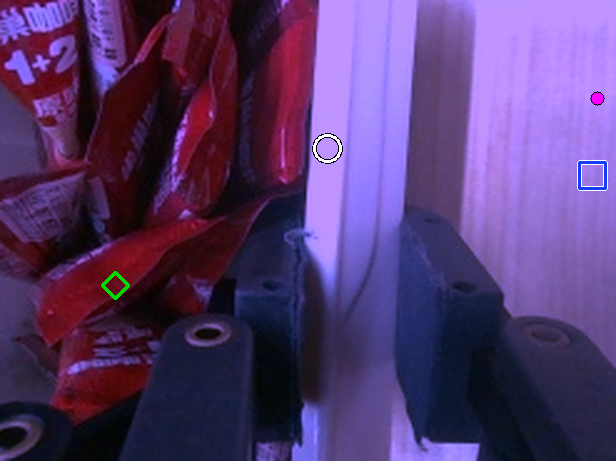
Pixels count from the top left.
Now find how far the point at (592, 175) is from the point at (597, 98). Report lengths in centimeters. 1.6
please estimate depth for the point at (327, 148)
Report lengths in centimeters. 9.1
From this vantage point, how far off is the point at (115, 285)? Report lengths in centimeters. 9.7
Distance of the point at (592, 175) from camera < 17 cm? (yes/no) yes
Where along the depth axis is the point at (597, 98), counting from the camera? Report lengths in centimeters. 11.5
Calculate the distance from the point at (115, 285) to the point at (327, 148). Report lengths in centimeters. 4.5
